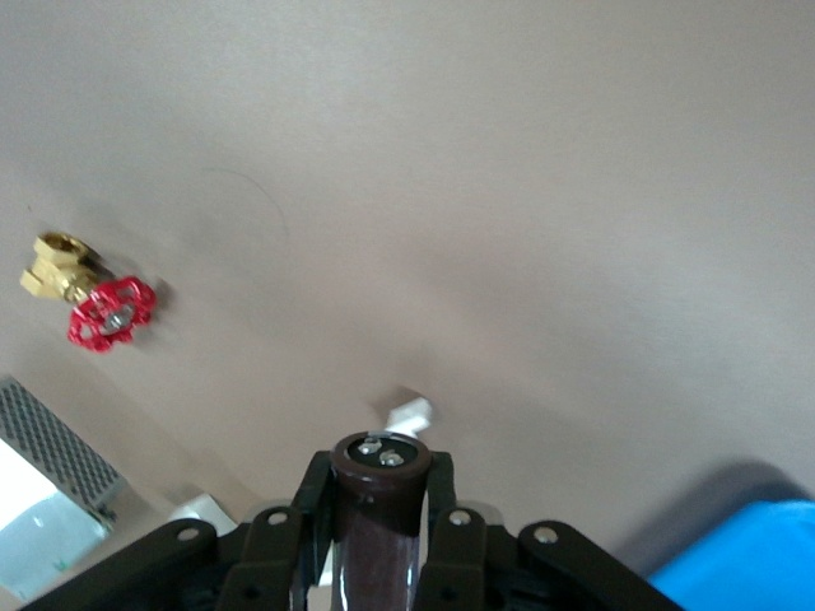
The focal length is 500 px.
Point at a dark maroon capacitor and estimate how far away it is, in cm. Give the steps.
Position in the image: (380, 467)
Edge pixels: (334, 521), (419, 521)
Span in the image = 419 - 334 = 85 px
Actual span ~ 2.4 cm
Depth = focal length * actual span / span in the image = 500 * 2.4 / 85 = 14.1 cm
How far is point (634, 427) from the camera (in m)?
0.320
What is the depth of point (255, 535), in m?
0.111
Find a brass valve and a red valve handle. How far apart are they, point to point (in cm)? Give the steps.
Brass valve: pixel (57, 274), depth ~ 28.7 cm
Red valve handle: pixel (120, 304), depth ~ 27.9 cm
Difference in the image plane ~ 4.6 cm
Depth difference = 28.7 - 27.9 = 0.8 cm
Distance = sqrt(difference in the image plane**2 + depth difference**2) = sqrt(4.6**2 + 0.8**2) = 4.7 cm
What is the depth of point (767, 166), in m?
0.271
